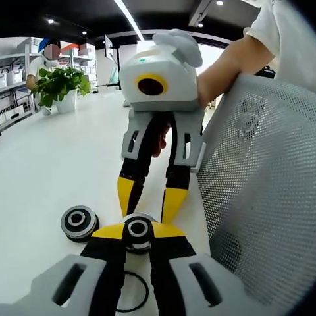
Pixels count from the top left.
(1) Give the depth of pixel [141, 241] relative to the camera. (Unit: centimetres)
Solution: 11.1 cm.
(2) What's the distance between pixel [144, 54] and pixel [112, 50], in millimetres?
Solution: 2307 mm.
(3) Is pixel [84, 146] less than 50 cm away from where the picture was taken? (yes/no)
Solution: Yes.
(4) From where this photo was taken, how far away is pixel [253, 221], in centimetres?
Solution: 12.3 cm.
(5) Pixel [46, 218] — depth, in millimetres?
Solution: 128 mm.
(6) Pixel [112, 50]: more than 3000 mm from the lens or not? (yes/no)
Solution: No.
